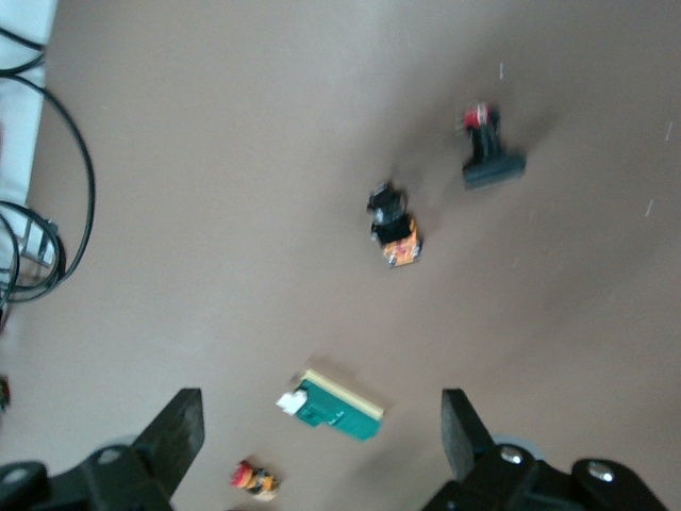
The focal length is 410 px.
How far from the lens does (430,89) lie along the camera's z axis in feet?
1.14

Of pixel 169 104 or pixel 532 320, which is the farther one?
pixel 532 320

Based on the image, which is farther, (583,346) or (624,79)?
(583,346)

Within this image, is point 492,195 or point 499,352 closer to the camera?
point 492,195

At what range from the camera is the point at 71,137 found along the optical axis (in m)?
0.43

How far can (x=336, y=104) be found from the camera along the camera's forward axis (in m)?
0.37

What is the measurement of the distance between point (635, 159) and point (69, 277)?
25.47 inches

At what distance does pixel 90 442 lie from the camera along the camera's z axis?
2.440 feet

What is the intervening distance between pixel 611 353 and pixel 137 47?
0.57m

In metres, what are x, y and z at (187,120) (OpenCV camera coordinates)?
(-0.152, -0.133, 0.400)

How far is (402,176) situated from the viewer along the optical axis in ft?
1.28

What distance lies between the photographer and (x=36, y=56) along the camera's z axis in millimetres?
393

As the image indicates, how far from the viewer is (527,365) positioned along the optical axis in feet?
1.57

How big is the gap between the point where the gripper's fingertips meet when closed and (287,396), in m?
0.37

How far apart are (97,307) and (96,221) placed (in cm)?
13.8

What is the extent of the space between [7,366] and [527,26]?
85.3 cm

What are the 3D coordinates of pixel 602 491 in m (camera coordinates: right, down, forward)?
(0.058, 0.052, 0.091)

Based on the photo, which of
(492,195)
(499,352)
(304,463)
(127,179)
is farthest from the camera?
(304,463)

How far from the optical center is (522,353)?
471 millimetres

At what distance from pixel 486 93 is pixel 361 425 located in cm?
42.0

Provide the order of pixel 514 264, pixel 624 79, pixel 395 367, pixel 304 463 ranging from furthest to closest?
pixel 304 463, pixel 395 367, pixel 514 264, pixel 624 79

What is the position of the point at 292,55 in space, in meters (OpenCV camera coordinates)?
(-0.044, -0.173, 0.353)

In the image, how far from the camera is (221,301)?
51.1 cm

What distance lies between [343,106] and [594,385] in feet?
1.39

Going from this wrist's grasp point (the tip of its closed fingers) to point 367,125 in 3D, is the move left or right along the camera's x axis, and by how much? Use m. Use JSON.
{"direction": "right", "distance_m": 0.033}

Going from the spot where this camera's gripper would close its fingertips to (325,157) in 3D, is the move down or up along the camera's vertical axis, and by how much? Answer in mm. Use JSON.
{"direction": "up", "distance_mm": 155}

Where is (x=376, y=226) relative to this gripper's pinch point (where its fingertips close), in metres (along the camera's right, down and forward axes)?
(0.042, -0.089, 0.231)
